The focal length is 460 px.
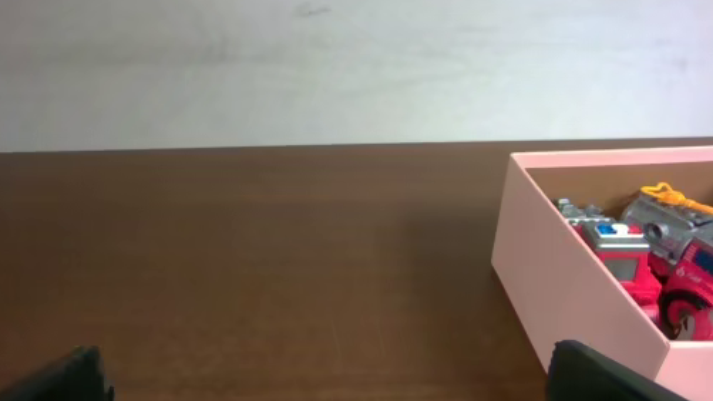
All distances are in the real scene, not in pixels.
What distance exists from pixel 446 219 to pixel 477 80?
0.747 ft

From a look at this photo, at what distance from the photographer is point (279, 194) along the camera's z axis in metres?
0.506

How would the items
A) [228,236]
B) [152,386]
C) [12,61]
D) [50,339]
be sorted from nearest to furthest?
[152,386] < [50,339] < [228,236] < [12,61]

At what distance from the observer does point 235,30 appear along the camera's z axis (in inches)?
21.95

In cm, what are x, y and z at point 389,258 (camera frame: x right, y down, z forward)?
(2.8, 5.0, 40.3)

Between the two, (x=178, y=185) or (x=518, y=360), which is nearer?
(x=518, y=360)

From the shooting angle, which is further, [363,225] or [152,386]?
[363,225]

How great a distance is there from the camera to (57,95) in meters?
0.591

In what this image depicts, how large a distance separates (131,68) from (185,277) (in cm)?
33.6

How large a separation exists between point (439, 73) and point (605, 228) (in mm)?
353

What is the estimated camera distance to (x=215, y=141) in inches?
24.65

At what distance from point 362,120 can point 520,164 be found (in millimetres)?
312

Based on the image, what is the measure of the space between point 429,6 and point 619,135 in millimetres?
312

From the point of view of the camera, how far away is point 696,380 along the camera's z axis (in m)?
0.190

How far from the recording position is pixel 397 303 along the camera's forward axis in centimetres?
35.4

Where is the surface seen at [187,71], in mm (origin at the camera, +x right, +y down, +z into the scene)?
(-216, -164, 580)

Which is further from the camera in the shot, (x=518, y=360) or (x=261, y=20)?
(x=261, y=20)

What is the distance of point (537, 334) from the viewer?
30.7 cm

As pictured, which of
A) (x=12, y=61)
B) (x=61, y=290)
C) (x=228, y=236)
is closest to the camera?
(x=61, y=290)

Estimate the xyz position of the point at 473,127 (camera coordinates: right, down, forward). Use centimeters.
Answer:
(15.4, -9.7, 62.1)

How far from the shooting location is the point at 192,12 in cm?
54.6

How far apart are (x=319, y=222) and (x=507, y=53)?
32.3 centimetres

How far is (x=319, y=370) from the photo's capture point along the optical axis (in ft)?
0.982
